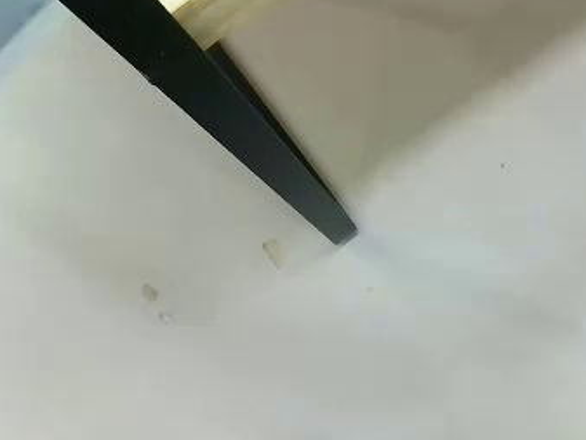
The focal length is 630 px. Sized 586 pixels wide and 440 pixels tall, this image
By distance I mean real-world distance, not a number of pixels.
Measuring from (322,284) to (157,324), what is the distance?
76mm

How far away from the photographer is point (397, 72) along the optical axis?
0.265m

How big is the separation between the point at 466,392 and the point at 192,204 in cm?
14.1

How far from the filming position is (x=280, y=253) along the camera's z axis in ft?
0.852

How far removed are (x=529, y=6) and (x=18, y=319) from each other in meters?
0.281

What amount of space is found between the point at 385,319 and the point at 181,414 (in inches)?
3.75

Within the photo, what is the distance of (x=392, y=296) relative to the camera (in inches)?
9.50

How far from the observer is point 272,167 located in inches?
6.55

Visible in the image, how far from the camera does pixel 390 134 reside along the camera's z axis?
0.259 m

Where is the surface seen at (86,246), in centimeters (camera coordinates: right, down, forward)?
(-9.9, 1.1, 29.0)

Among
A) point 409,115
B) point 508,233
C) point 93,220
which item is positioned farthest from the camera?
point 93,220

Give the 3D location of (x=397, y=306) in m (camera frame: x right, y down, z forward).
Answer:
(0.040, 0.033, 0.240)

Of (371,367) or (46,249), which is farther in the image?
(46,249)

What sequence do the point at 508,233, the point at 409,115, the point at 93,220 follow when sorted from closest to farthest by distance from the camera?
1. the point at 508,233
2. the point at 409,115
3. the point at 93,220

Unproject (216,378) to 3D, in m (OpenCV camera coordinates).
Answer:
(-0.032, 0.065, 0.255)

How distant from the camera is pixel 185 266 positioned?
0.271m

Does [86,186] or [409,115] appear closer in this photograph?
[409,115]

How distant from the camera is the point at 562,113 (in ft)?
0.784

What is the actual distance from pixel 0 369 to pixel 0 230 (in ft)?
0.236

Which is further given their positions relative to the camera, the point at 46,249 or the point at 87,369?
the point at 46,249

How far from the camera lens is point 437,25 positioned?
10.44 inches

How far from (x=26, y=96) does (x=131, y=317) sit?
0.482 ft

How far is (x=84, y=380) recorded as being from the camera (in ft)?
0.899
